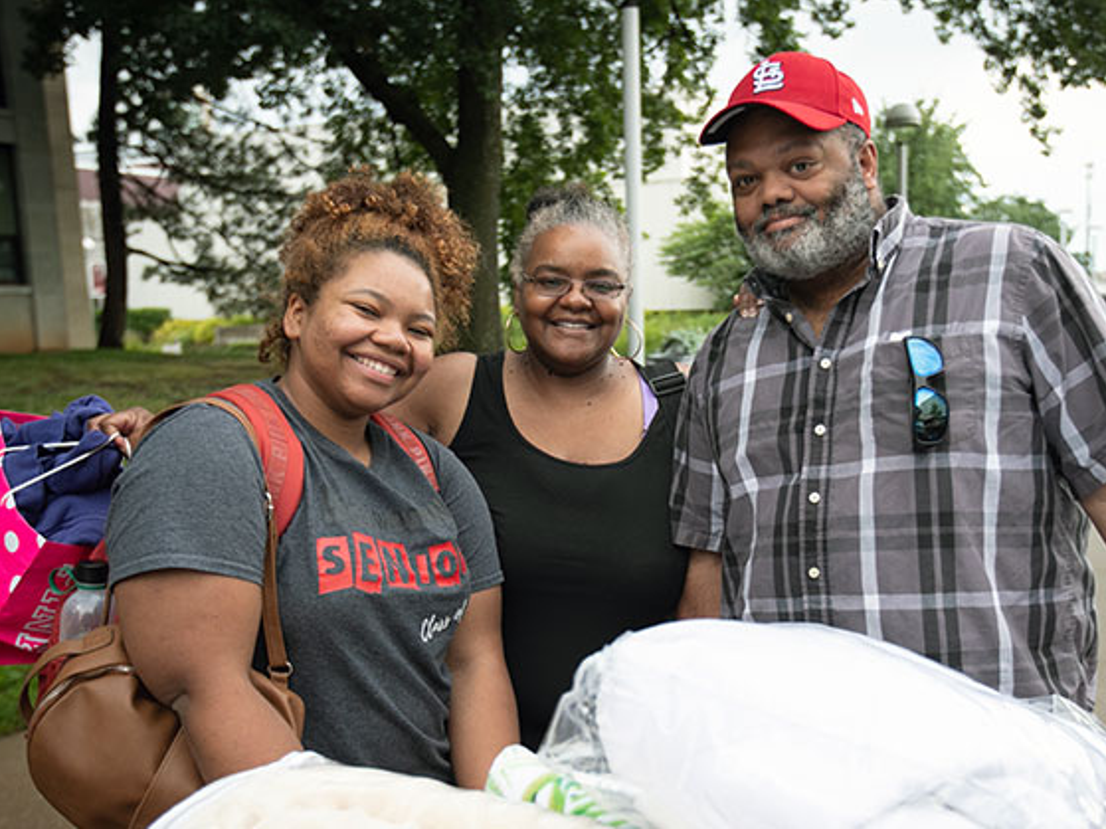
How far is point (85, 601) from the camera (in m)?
1.733
